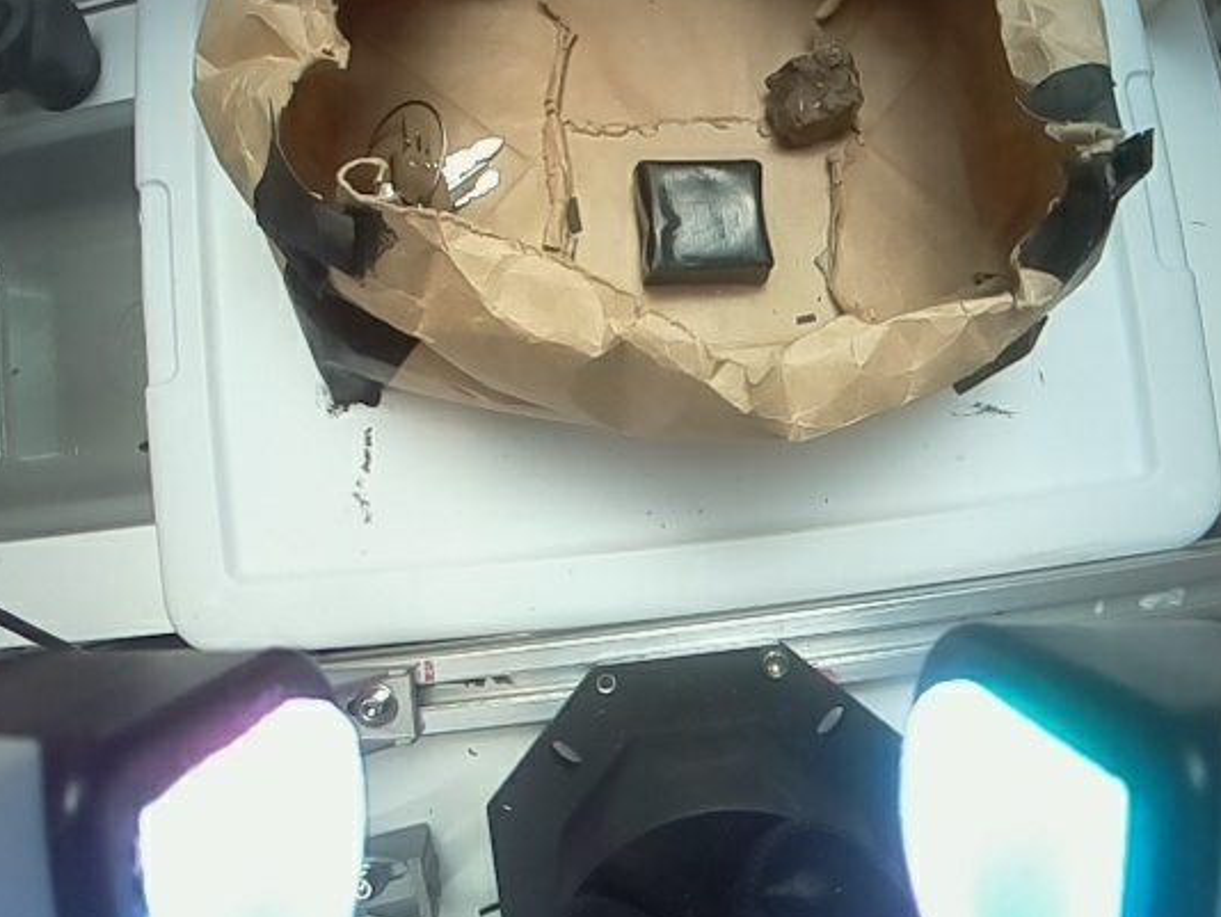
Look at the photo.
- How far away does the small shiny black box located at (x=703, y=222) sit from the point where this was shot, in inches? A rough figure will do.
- 11 in
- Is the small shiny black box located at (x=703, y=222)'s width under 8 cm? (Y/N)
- Y
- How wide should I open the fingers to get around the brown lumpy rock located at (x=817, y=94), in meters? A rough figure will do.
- 0.04 m
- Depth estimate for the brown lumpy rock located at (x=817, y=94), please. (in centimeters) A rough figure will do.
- 27 cm
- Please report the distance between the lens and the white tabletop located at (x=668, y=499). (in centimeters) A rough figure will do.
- 29 cm
